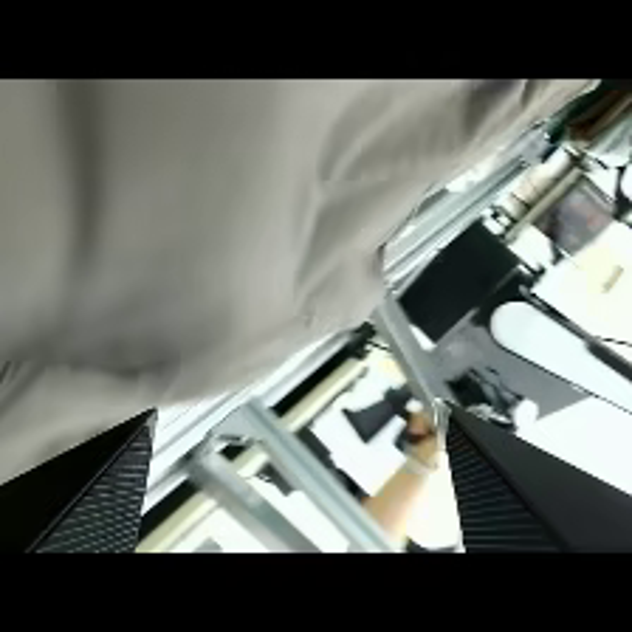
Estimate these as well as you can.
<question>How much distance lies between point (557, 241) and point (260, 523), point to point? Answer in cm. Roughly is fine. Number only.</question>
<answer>306</answer>
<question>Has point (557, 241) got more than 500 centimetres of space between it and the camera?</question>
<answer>no</answer>
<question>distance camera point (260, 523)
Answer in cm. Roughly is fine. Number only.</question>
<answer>55</answer>
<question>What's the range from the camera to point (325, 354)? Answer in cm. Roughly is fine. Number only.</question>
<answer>72</answer>
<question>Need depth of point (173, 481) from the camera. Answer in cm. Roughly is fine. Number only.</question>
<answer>57</answer>
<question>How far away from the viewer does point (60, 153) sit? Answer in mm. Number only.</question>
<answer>169</answer>
